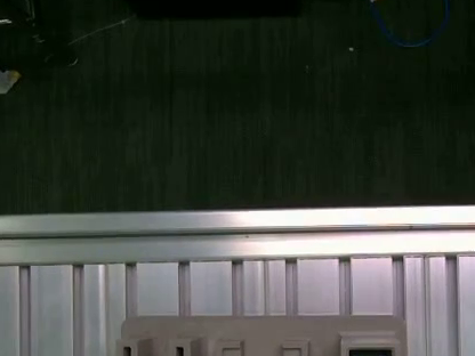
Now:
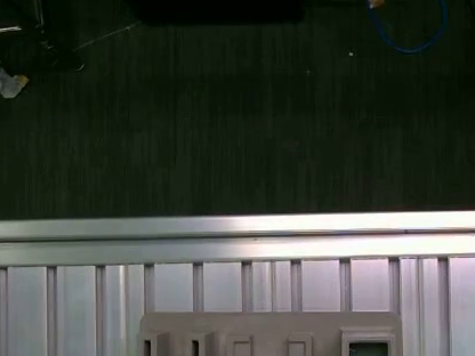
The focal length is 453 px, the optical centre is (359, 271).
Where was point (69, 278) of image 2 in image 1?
[43, 279]
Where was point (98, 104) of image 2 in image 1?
[92, 100]
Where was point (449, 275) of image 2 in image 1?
[458, 275]
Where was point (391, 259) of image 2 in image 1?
[394, 258]
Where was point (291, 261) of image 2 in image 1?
[286, 260]
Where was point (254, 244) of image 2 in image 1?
[245, 242]
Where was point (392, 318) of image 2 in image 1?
[395, 322]
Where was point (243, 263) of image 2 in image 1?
[234, 262]
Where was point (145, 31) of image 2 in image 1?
[140, 25]
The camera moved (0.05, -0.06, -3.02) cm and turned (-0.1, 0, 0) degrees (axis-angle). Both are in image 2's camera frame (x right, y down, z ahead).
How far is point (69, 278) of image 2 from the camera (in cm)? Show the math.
Same point in image 1: (43, 279)
Lens distortion: small
Without the rotation = (43, 279) rotated by (0.1, 0, 0) degrees = (43, 278)
Shift in x = 43 − 69 = -26 px
Pixels from centre = 43 − 359 = -316 px
Depth = (focal length × move right − pixels from centre × move ahead) ÷ shift = (453 × 0.05 − (-316) × (-3.02)) ÷ (-26) = (22.65 − 954.32) ÷ (-26) = -931.67 ÷ (-26) = 35.8 cm
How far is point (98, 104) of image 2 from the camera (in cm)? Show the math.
Same point in image 1: (92, 100)
Lens distortion: small
Without the rotation = (92, 100) rotated by (0.1, 0, 0) degrees = (92, 99)
Shift in x = 92 − 98 = -6 px, too small to triangulate
Depth ≈ 119.1 cm
